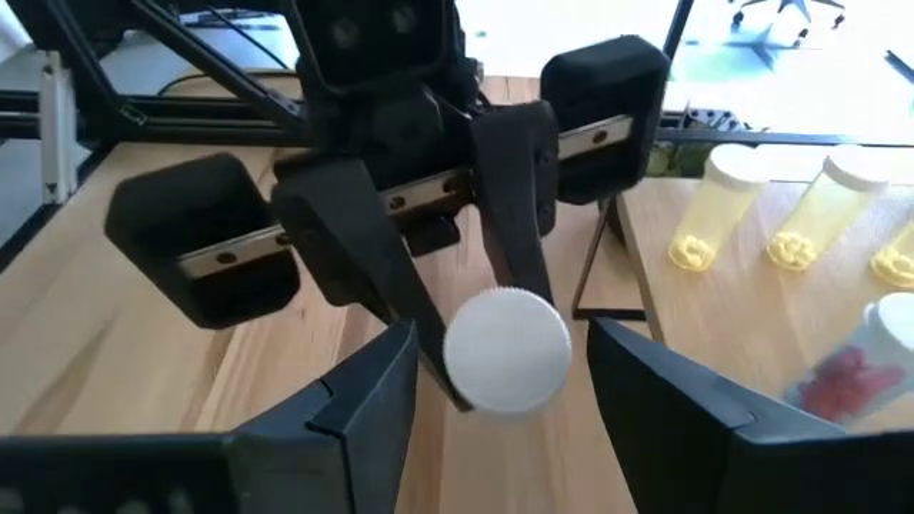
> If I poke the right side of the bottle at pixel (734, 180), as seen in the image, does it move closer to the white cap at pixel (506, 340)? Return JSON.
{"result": "yes"}
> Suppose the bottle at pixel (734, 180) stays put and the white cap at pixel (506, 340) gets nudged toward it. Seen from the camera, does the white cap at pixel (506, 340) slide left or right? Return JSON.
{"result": "right"}
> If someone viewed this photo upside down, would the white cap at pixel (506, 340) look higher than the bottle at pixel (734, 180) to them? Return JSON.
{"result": "yes"}
